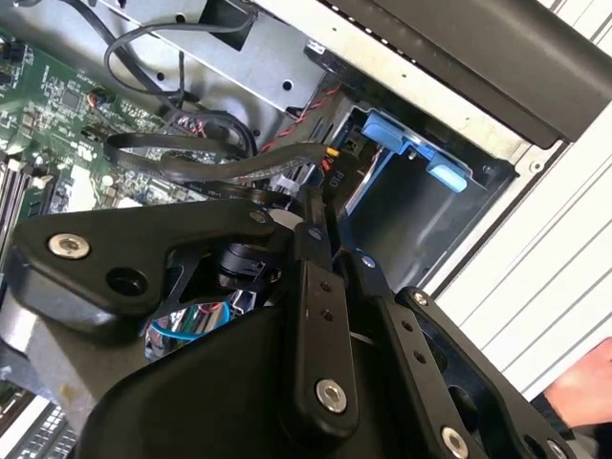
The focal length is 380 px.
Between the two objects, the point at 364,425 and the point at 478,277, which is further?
the point at 478,277

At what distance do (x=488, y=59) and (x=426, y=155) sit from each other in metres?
0.05

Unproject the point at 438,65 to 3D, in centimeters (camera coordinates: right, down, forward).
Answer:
(4.6, -5.6, 12.9)

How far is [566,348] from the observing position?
37.6cm

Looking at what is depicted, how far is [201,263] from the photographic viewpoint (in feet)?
0.35

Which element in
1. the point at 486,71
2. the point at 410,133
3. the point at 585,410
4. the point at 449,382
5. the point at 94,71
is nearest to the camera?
the point at 449,382

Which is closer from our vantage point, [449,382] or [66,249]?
[66,249]

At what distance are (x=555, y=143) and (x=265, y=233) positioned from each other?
0.368 feet

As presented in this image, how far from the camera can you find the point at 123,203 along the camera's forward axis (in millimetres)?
311

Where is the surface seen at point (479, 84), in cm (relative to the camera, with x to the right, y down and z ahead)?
(6.1, -5.0, 13.1)

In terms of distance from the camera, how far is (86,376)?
62 millimetres

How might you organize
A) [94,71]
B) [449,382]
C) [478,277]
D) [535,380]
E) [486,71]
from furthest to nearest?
1. [535,380]
2. [478,277]
3. [94,71]
4. [486,71]
5. [449,382]

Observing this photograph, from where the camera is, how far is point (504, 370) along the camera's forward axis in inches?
15.28

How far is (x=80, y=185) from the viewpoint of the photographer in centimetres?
30.9

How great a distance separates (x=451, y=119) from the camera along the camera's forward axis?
0.446 ft

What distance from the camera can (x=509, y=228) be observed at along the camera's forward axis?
325 millimetres

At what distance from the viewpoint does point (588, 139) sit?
29.1cm

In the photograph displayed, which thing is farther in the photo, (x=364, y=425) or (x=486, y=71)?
(x=486, y=71)

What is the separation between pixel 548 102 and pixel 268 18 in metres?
0.13

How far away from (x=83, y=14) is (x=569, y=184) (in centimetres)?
38.7

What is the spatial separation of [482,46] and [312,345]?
11.5 centimetres

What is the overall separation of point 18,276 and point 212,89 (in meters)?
0.25

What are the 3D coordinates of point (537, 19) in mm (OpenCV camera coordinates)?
(79, -71, 127)
